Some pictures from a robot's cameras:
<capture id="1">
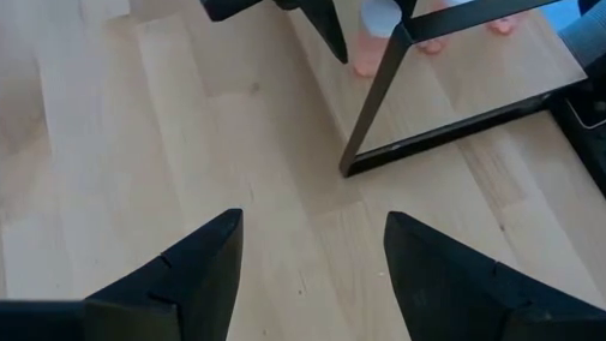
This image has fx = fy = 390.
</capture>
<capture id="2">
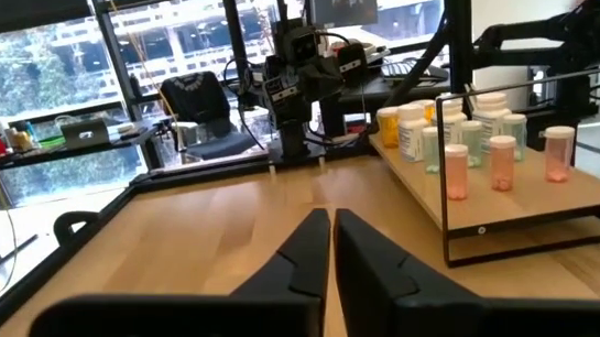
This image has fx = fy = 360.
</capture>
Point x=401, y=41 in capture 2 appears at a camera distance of 320 centimeters.
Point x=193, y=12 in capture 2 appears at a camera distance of 312 centimeters.
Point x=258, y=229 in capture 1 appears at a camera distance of 31 centimeters.
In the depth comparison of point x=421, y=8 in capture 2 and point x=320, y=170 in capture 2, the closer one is point x=320, y=170 in capture 2.
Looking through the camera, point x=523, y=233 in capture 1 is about 32 centimeters away.
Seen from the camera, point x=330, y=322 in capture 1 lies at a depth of 29 centimeters.
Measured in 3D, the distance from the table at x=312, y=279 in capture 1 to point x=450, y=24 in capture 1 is 20 centimeters.
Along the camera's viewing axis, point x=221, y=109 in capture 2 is 292 centimeters out.
